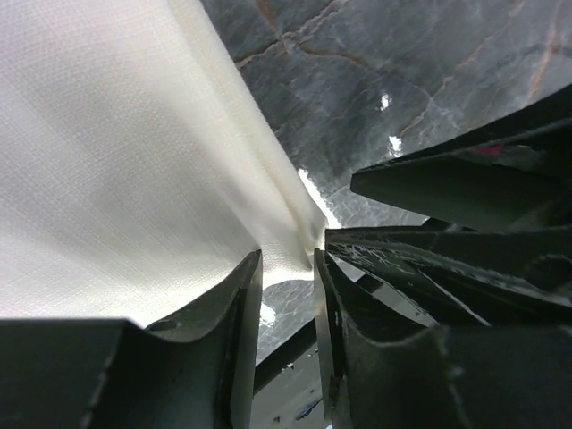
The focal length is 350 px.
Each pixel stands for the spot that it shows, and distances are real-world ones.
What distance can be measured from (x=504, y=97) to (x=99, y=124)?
19.5 cm

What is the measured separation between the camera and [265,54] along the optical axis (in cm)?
11.6

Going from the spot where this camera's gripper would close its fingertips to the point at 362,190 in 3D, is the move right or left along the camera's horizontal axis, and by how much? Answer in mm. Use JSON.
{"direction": "right", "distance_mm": 33}

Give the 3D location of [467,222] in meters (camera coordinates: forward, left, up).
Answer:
(0.139, -0.070, -0.002)

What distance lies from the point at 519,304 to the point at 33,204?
14.0 centimetres

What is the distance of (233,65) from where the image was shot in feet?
0.362

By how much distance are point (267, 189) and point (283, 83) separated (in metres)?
0.039

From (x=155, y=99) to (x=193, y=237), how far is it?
5.2 cm

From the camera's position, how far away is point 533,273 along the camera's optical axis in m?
0.075

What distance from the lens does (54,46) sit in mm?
85

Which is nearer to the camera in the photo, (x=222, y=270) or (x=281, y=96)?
(x=281, y=96)

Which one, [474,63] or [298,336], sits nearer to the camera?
[474,63]

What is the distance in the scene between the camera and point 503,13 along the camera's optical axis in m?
0.156

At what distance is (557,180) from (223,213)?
110mm

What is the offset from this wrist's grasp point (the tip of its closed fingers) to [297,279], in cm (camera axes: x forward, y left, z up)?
(3.4, -0.5, -1.4)

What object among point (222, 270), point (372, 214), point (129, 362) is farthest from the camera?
point (372, 214)

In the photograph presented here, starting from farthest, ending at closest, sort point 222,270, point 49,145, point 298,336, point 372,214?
1. point 298,336
2. point 372,214
3. point 222,270
4. point 49,145

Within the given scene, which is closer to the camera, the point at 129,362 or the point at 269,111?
the point at 129,362

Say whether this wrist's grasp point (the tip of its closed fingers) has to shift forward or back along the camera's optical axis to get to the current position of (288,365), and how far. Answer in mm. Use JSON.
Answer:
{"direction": "forward", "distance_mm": 74}

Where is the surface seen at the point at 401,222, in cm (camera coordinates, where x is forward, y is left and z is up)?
(20.0, -6.3, -0.4)

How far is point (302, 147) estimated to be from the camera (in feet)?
0.466

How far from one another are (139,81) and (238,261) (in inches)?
3.11

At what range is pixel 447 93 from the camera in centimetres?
16.5

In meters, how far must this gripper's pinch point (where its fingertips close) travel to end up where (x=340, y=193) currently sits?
0.041

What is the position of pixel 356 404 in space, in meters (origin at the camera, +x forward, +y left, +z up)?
(0.064, -0.012, -0.035)

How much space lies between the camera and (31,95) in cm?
8.8

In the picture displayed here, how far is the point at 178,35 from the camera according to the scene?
96 mm
